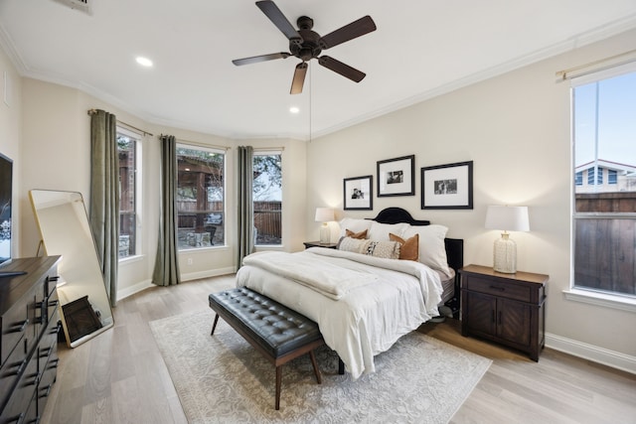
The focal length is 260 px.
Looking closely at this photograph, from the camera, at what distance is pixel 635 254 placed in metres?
2.17

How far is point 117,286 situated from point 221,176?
2.48 m

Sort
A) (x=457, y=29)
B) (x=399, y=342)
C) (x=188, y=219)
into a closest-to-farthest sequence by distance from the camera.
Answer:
(x=457, y=29), (x=399, y=342), (x=188, y=219)

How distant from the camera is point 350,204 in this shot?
179 inches

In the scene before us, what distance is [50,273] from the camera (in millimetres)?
1878

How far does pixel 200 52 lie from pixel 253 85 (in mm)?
766

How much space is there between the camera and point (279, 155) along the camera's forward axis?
17.6ft

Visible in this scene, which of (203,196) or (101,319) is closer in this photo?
(101,319)

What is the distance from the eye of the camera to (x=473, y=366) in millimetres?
2184

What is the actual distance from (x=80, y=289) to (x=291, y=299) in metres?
2.44

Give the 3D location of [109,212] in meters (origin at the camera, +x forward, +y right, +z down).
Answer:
(3.38, -2.73, 0.00)

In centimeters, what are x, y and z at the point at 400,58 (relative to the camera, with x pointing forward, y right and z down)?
(258, 83, -154)

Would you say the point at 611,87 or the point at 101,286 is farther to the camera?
the point at 101,286

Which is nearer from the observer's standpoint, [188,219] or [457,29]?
[457,29]

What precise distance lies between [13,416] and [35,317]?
54 cm

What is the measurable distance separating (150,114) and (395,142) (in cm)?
388

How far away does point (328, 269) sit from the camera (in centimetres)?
247

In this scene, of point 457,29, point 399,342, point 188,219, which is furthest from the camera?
point 188,219

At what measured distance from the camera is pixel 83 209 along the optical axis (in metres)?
3.05

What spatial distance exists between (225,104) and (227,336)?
306cm

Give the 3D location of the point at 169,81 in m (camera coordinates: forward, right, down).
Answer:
(3.06, -1.77, -1.55)

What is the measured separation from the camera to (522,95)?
2.63 m

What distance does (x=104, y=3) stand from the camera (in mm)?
1880
